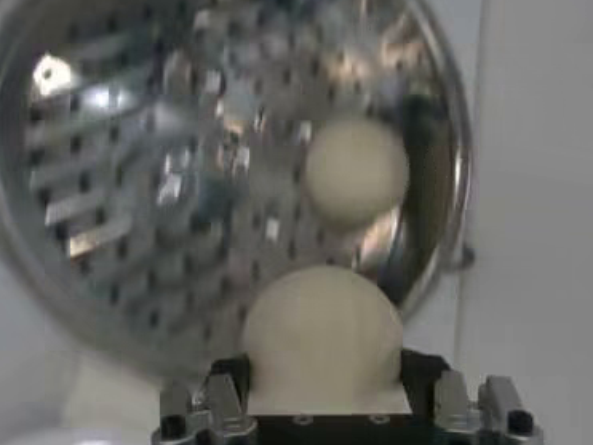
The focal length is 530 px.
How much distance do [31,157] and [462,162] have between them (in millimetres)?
268

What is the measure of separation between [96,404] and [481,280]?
16.06 inches

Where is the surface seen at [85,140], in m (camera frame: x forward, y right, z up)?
(0.332, -0.132, 0.051)

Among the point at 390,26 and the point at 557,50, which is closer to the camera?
the point at 390,26

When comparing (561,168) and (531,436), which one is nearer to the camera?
(531,436)

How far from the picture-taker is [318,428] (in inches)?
6.24

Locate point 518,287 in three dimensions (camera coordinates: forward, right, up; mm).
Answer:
(597, 256, -75)

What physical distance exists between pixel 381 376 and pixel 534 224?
48.1 cm

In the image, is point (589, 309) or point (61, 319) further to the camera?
point (589, 309)

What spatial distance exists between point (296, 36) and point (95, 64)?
140 mm

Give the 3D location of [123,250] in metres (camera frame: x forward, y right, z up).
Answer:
(0.331, -0.108, -0.018)

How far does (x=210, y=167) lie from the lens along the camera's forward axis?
0.359m

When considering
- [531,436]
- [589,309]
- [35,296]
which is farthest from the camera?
[589,309]

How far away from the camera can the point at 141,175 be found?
342 millimetres

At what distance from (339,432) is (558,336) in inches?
21.15

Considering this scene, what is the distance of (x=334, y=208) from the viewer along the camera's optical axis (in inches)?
14.39

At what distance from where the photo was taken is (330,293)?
227 millimetres

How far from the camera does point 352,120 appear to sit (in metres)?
0.372

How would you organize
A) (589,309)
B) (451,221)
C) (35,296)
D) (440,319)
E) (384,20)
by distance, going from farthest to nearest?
1. (589,309)
2. (440,319)
3. (384,20)
4. (451,221)
5. (35,296)

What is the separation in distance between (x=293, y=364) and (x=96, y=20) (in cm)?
26.2

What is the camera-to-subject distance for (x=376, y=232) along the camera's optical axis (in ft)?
1.242

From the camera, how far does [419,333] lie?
21.76 inches

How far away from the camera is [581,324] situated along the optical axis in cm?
61.7
